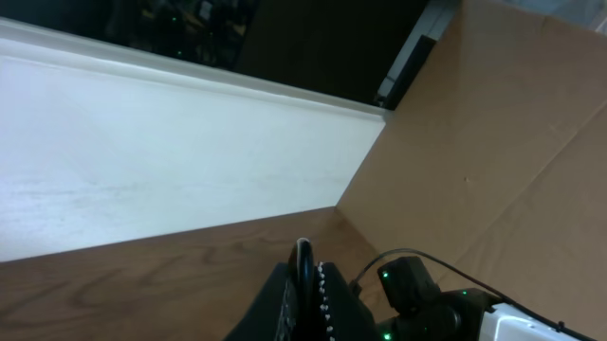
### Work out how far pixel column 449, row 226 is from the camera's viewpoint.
About 0.860 m from the camera.

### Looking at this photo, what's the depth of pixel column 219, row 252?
It's 0.717 m away.

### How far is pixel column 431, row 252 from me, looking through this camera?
0.899 m or so.

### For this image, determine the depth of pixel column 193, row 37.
Maybe 0.618 m.

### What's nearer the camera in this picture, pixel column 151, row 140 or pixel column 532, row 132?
Closer: pixel column 151, row 140

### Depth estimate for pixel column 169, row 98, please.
Roughly 0.504 m from the viewpoint.

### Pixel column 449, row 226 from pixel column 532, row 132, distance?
About 0.315 m.

